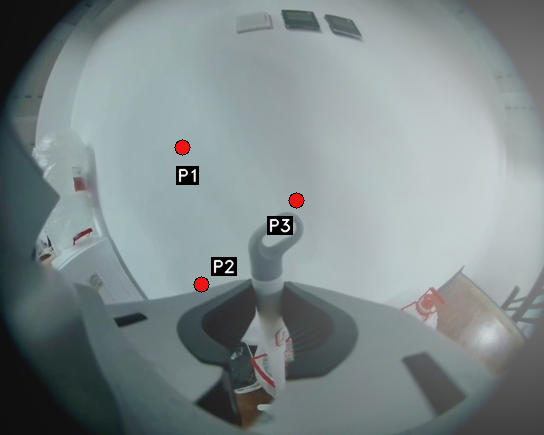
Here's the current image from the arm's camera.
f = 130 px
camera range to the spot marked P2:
361 millimeters
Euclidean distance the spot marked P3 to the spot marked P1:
285 millimeters
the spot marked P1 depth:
234 millimeters
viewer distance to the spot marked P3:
273 millimeters
